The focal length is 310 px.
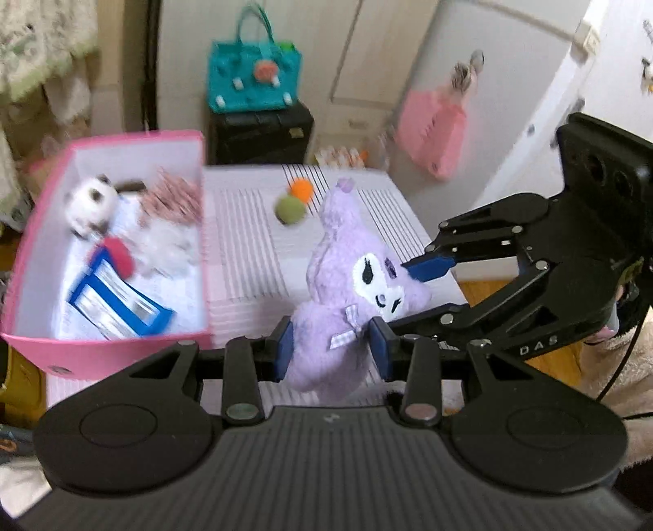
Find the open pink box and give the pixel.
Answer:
(196, 229)

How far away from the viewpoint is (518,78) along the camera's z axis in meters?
0.685

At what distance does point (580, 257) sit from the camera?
126 millimetres

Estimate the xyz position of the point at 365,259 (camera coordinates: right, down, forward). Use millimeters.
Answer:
(20, 4, 162)

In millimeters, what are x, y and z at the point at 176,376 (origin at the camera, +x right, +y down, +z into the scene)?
(-41, 34, 71)

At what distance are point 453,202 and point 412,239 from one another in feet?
2.121

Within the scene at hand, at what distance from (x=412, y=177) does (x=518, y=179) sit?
0.461 m

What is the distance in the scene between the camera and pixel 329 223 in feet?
0.543

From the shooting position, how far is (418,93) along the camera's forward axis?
101.7 centimetres

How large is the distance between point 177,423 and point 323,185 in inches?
19.70

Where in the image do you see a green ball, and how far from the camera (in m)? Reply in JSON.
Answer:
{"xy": [290, 209], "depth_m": 0.425}

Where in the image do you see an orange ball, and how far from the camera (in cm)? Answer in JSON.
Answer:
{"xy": [302, 190], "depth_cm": 45.2}

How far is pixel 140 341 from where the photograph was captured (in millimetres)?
180

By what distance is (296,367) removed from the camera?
144mm

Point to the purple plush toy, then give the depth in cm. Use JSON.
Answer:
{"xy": [347, 282], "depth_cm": 15.3}

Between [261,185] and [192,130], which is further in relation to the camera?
[192,130]

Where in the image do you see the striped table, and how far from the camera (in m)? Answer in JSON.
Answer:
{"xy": [245, 245], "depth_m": 0.395}

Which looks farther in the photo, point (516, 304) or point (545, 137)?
point (545, 137)

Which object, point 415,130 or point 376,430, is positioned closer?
point 376,430

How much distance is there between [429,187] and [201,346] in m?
1.103

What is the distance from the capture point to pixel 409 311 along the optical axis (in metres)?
0.184

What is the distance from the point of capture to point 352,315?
5.91 inches
